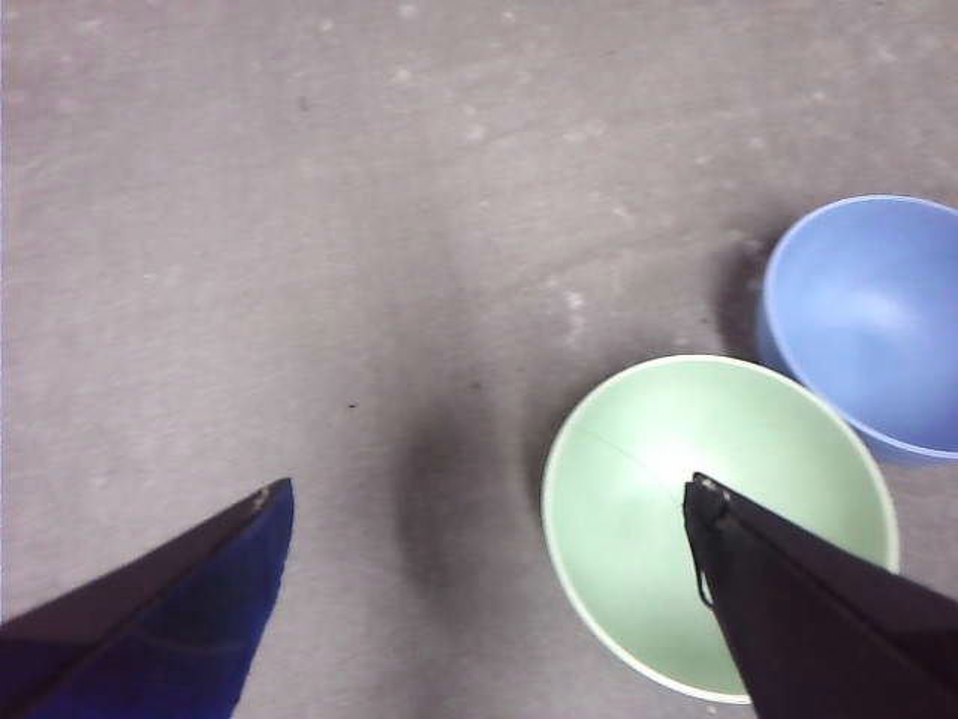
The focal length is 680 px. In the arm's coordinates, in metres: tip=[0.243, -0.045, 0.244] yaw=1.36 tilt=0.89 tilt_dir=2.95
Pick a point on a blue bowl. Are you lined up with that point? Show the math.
Blue bowl: at (859, 292)
Going straight down, the gripper lands at: (503, 657)
Error right in the picture ≈ 0.219 m
Error up in the picture ≈ 0.199 m
Picture right, in the arm's axes = (cos(yaw), sin(yaw)) = (cos(1.36), sin(1.36)) = (0.209, 0.978)
Picture up, in the arm's axes = (-sin(yaw), cos(yaw)) = (-0.978, 0.209)
Move = error right · picture right + error up · picture up = 0.219 · (0.209, 0.978) + 0.199 · (-0.978, 0.209) = (-0.149, 0.256) m
Goal = tip + move = (0.243, -0.045) + (-0.149, 0.256) = (0.094, 0.211) m
Length of the move = √((-0.149)² + 0.256²) = 0.296 m
Lined up (within 0.02 m)? 0.296 ≥ 0.02, so no
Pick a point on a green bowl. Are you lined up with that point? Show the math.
Green bowl: at (674, 418)
Going straight down, the gripper lands at: (503, 657)
Error right in the picture ≈ 0.092 m
Error up in the picture ≈ 0.110 m
Picture right, in the arm's axes = (cos(yaw), sin(yaw)) = (cos(1.36), sin(1.36)) = (0.209, 0.978)
Picture up, in the arm's axes = (-sin(yaw), cos(yaw)) = (-0.978, 0.209)
Move = error right · picture right + error up · picture up = 0.092 · (0.209, 0.978) + 0.110 · (-0.978, 0.209) = (-0.088, 0.113) m
Goal = tip + move = (0.243, -0.045) + (-0.088, 0.113) = (0.155, 0.068) m
Length of the move = √((-0.088)² + 0.113²) = 0.143 m
Lined up (within 0.02 m)? 0.143 ≥ 0.02, so no
